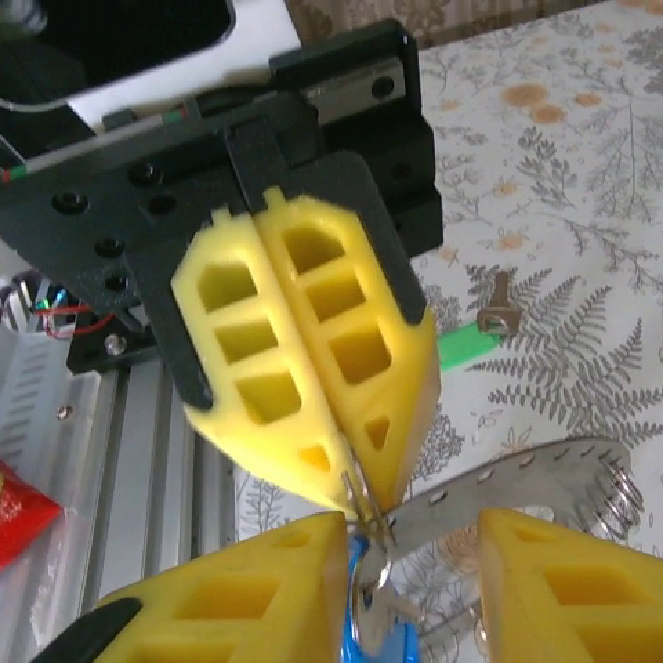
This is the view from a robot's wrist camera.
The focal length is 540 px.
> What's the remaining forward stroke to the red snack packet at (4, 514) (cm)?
Something like 13.3 cm.
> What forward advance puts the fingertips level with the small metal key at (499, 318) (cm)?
Roughly 21.6 cm.
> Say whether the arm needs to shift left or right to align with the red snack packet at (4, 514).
Left, as far as I can tell.
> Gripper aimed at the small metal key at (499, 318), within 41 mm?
no
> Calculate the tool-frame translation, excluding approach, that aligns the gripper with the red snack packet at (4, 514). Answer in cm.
Move the gripper 19.9 cm to the left and 12.3 cm down.
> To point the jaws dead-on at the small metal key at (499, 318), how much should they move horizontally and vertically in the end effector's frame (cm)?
The sideways and vertical offset from the gripper's axis to the small metal key at (499, 318) is 5.4 cm to the right and 5.3 cm down.
